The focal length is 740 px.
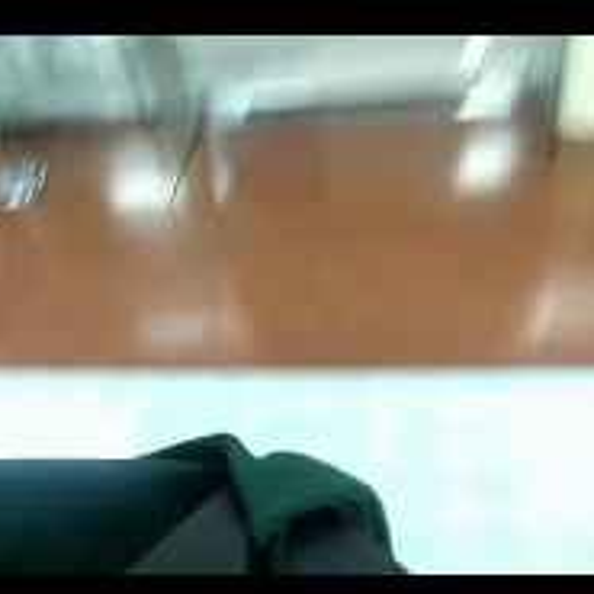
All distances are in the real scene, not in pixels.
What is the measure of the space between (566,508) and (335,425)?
25.5cm

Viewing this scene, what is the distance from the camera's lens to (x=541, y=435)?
809 mm

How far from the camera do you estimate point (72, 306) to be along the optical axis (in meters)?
1.054

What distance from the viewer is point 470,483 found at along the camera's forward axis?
2.520 ft

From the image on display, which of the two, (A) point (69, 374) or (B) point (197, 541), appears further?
(A) point (69, 374)

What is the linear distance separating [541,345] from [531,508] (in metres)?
0.239

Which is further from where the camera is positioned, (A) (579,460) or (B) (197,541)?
(A) (579,460)

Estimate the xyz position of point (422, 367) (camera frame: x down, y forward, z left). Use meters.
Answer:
(0.086, 0.901, -0.152)

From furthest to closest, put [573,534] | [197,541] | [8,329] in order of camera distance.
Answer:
[8,329] → [573,534] → [197,541]

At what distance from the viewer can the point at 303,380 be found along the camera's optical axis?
899 millimetres

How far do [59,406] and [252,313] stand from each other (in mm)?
282

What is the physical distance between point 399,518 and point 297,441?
14.9 cm

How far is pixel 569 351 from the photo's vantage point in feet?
2.948

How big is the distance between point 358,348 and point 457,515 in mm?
263

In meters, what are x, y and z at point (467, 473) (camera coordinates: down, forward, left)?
(0.187, 0.777, -0.179)

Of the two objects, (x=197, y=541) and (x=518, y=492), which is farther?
(x=518, y=492)

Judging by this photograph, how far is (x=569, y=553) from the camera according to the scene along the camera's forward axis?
2.285ft

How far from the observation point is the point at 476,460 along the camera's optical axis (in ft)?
2.589

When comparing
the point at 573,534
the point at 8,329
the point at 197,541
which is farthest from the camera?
the point at 8,329

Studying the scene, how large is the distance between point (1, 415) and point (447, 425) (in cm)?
54.6

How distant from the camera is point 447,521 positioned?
0.735 meters

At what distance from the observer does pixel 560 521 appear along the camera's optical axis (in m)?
0.725

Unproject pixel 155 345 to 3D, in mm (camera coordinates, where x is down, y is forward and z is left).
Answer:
(64, 974, 189)
